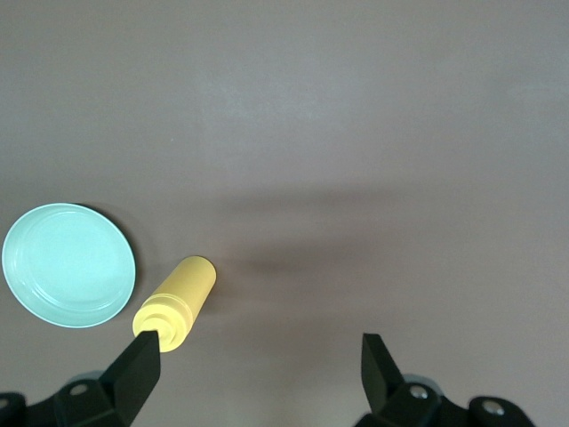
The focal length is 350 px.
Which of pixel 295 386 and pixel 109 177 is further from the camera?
pixel 295 386

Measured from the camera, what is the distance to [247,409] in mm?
597

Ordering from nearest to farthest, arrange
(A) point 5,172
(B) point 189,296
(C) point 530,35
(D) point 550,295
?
1. (B) point 189,296
2. (C) point 530,35
3. (A) point 5,172
4. (D) point 550,295

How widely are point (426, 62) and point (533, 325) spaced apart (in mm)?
461

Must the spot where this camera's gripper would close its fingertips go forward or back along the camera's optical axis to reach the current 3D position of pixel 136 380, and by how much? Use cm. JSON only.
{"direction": "back", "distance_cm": 3.7}

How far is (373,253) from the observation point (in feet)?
1.772

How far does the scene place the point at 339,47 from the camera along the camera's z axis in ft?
1.575

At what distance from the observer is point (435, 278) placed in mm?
550

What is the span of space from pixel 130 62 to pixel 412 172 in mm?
439

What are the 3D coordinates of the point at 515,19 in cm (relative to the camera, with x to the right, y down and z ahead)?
(31.7, -27.2, 47.4)

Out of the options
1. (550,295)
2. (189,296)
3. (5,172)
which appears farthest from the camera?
(550,295)

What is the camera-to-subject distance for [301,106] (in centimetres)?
49.5

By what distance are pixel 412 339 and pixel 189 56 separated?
56.0 cm

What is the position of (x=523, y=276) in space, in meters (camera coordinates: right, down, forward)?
(0.382, 0.099, 0.550)

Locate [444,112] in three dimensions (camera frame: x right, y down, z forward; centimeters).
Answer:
(23.1, -14.9, 49.9)

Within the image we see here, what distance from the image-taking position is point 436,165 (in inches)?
20.22

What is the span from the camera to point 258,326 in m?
0.564

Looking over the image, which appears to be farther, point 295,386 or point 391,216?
point 295,386

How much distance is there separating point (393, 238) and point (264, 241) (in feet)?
0.659

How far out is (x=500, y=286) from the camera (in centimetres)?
55.4

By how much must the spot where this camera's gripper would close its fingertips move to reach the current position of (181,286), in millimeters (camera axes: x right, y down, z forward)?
(-120, 29, 264)

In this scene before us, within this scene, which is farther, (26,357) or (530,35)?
(26,357)

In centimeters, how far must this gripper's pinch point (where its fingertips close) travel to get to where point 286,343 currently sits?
43.6

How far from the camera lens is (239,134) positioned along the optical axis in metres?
0.503

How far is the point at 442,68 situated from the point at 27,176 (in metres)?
0.632

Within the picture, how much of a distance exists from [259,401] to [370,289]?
0.277 m

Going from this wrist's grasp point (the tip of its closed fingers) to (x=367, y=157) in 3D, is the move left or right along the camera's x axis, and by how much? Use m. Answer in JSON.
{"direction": "right", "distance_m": 0.131}
